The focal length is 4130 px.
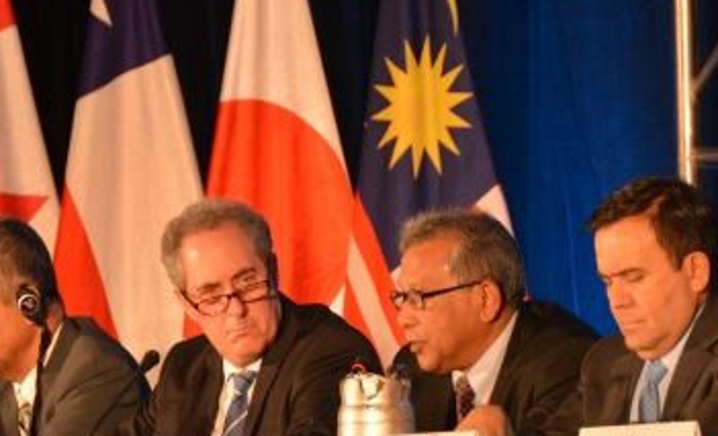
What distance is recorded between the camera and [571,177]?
1189 cm

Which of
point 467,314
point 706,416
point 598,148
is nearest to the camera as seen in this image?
point 706,416

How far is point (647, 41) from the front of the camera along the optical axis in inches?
460

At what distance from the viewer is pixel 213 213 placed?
27.8 ft

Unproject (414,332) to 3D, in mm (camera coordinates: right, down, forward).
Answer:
(108, 224, 8081)

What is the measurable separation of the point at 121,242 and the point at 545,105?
4.62 ft

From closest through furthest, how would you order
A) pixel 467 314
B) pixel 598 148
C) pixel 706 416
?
pixel 706 416
pixel 467 314
pixel 598 148

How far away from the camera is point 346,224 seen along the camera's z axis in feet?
39.5

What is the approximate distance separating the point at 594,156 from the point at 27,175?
75.4 inches

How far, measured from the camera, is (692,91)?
35.2 ft

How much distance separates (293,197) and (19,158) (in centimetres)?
105

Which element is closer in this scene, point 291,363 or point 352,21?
point 291,363

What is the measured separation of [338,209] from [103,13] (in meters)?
1.04

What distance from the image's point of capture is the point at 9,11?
12777 millimetres

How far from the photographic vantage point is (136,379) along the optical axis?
859 cm

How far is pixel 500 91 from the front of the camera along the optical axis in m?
12.1

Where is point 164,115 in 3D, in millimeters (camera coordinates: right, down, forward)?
(-584, -307, 12418)

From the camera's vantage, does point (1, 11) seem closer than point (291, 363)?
No

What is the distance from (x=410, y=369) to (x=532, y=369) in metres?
0.62

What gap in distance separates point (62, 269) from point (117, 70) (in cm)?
63

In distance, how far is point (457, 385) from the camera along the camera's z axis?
8252 millimetres

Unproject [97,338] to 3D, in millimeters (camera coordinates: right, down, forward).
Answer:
(-549, 253, 8664)

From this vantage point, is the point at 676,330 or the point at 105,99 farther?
the point at 105,99
